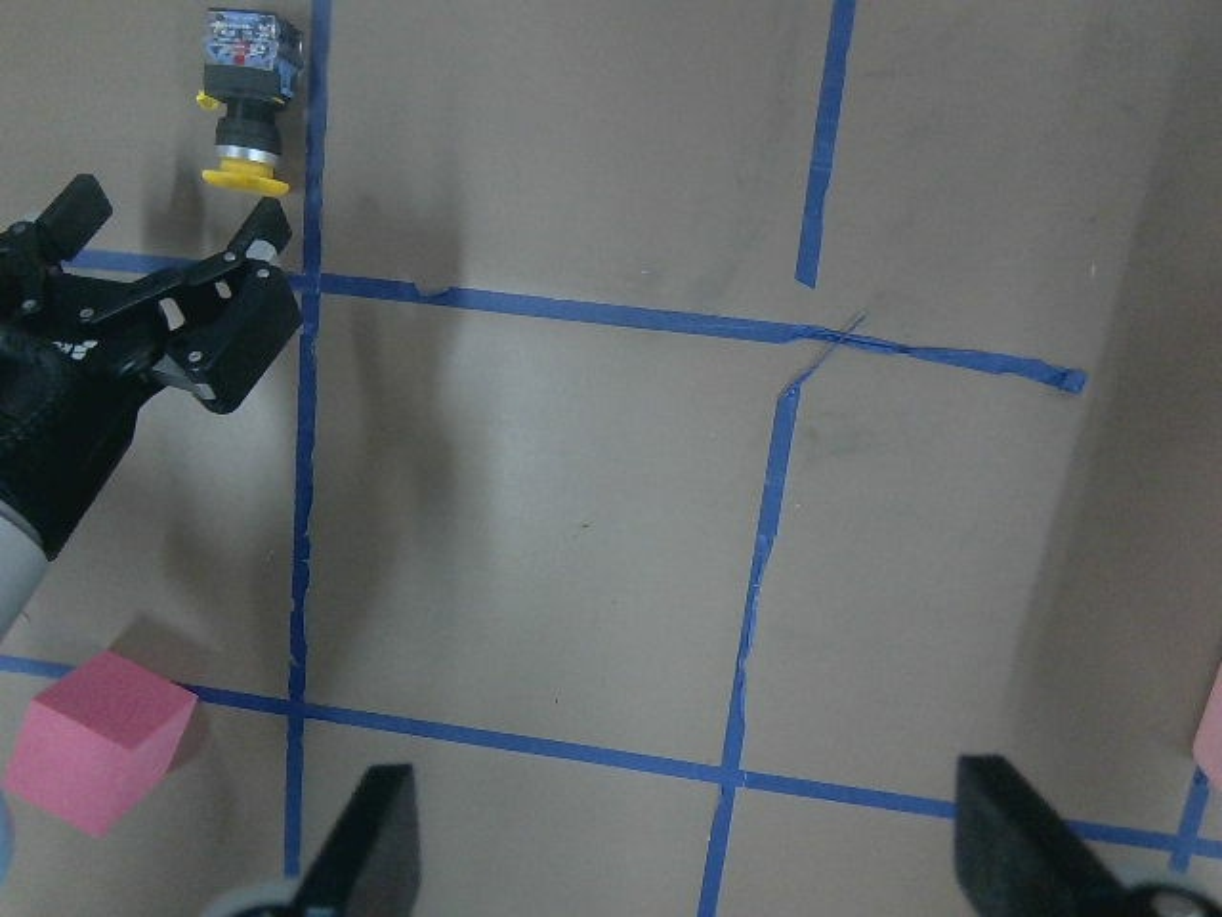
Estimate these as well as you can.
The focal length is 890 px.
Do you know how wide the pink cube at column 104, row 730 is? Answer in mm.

around 79 mm

